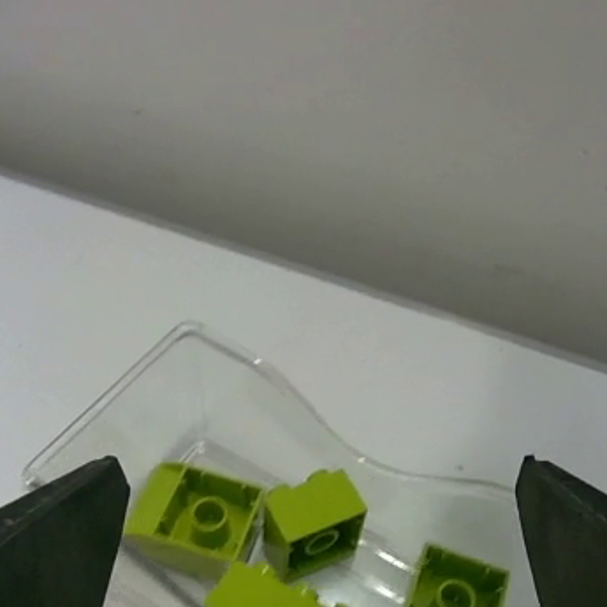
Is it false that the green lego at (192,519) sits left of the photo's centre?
no

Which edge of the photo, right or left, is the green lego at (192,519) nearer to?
left

